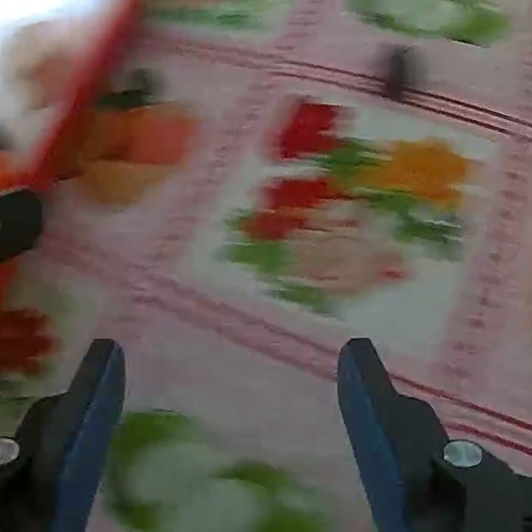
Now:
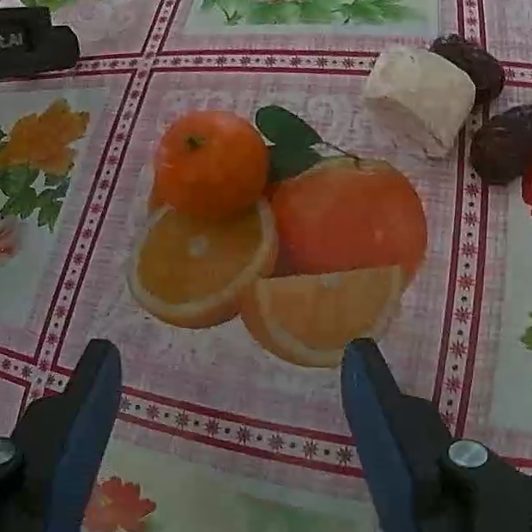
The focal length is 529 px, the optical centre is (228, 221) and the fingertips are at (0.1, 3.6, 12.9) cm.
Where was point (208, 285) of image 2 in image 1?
out of view
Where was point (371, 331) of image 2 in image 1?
out of view
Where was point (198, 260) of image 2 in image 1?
out of view
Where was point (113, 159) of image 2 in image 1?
[509, 215]
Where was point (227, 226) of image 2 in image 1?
out of view
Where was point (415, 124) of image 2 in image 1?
out of view
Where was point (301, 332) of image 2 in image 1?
out of view
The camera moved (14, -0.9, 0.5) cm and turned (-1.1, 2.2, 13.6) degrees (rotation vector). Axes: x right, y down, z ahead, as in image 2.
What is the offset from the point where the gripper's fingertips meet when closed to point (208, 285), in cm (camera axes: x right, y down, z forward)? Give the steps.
Match in image 1: out of view, so can't triangulate
Depth by eye ≈ 15.6 cm
Right of the camera = (x - centre x) · depth / focal length = (208 - 228) · 15.6 / 529 = -0.6 cm
Down from the camera = (y - centre y) · depth / focal length = (285 - 221) · 15.6 / 529 = 1.9 cm
From the fingertips = (right, down, depth) - fingertips = (-0.6, 1.9, 15.6) - (0.1, 3.6, 12.9) = (-0.7, -1.7, 2.7) cm
Between the fingers? no
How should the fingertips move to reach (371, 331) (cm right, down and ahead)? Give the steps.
Match in image 1: out of view, so can't triangulate
Depth by eye ≈ 13.6 cm
Right of the camera ≈ 3.8 cm
Down from the camera ≈ 3.0 cm
From the fingertips = (right, down, depth) - fingertips = (3.8, 3.0, 13.6) - (0.1, 3.6, 12.9) = (3.7, -0.6, 0.7) cm
Between the fingers? maybe
